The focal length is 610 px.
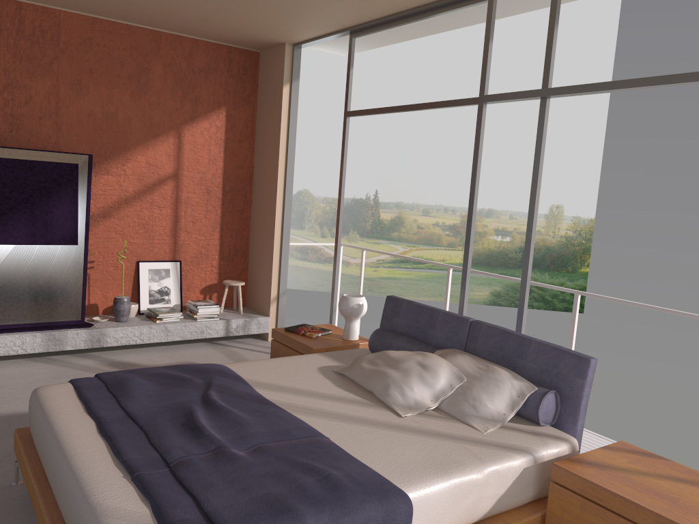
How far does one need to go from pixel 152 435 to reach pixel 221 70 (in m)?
4.81

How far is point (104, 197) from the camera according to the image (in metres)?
5.98

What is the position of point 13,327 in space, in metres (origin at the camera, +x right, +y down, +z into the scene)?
(-2.90, 0.56, 5.24)

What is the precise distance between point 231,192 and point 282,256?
95cm

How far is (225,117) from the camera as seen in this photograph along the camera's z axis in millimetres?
6579

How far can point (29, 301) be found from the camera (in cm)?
528

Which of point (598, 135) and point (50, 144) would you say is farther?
point (598, 135)

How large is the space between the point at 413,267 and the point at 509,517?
818 inches

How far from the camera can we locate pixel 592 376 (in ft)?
10.2

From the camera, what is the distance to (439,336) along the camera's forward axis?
12.9ft

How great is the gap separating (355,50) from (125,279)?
3378mm

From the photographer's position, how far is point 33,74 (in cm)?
548

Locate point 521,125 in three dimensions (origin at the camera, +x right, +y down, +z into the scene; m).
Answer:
(6.38, -5.06, 22.49)

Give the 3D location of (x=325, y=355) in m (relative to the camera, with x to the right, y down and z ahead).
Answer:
(-0.16, 0.64, 4.14)

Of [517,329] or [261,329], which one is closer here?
[517,329]

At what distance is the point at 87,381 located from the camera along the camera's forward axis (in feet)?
10.7

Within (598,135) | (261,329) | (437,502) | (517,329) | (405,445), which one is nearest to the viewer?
(437,502)

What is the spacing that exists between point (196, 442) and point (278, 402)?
69 cm

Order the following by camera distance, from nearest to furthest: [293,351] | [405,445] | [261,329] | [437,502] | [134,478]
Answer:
[134,478] → [437,502] → [405,445] → [293,351] → [261,329]

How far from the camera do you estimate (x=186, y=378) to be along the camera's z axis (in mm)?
3343

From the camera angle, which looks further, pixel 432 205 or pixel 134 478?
pixel 432 205

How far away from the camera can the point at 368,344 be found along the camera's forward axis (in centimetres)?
424

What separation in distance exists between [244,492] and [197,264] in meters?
4.70
